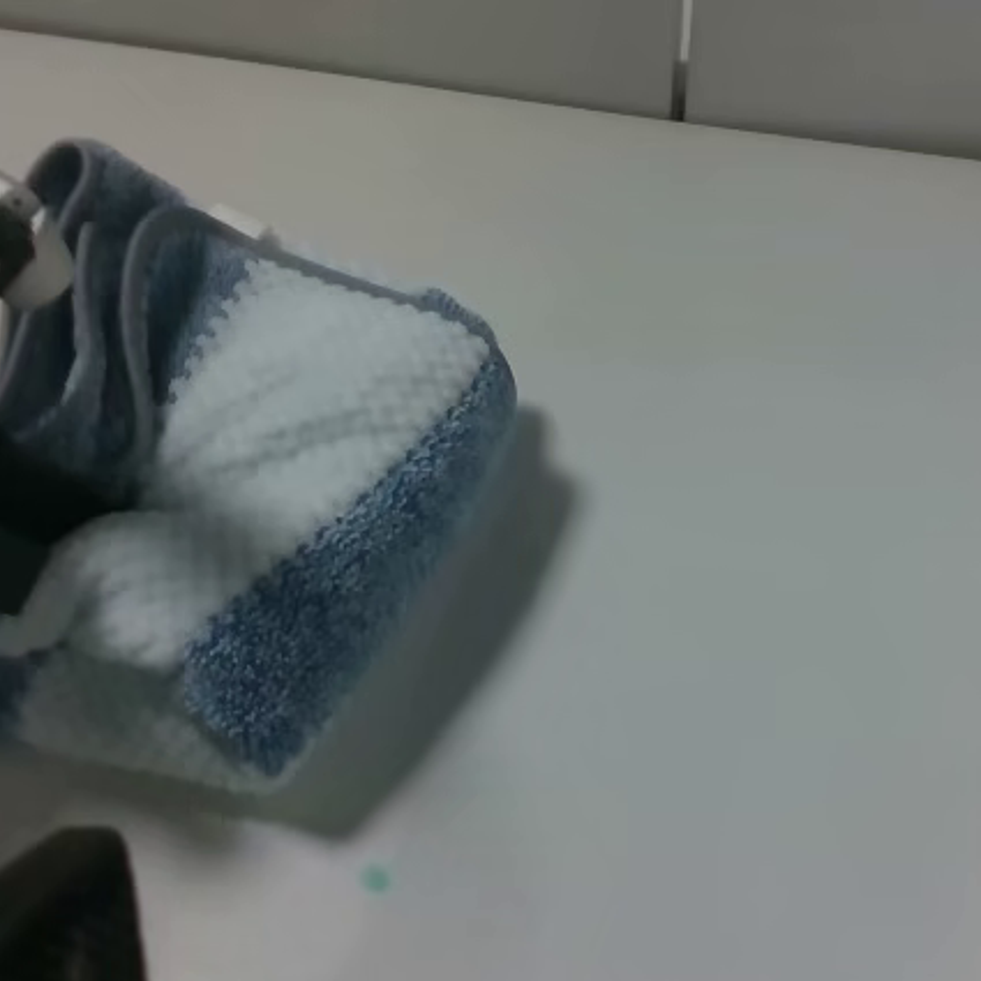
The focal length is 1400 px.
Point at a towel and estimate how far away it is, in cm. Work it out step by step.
Position in the image: (296, 421)
Opposite edges: (121, 764), (287, 250)
Apparent span = √((287 - 121)² + (764 - 250)²) = 540 px
True span ≈ 18.1 cm
Distance = focal length · true span / apparent span = 1400 · 18.1 / 540 = 46.9 cm
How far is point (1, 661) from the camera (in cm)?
41.3
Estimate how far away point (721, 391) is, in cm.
54.5
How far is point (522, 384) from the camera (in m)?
0.542
